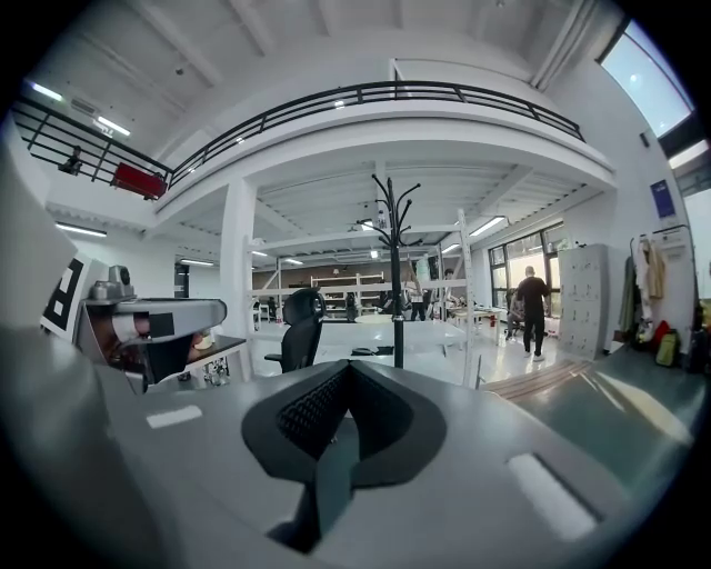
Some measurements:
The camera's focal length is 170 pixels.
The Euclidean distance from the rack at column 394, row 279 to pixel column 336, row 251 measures 115 cm.
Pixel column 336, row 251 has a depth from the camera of 182 cm.
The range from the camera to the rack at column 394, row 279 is 79 cm.
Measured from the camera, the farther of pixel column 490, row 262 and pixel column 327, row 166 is pixel column 490, row 262.
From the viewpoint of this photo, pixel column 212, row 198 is 152 cm away.
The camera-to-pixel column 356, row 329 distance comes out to 155 cm.
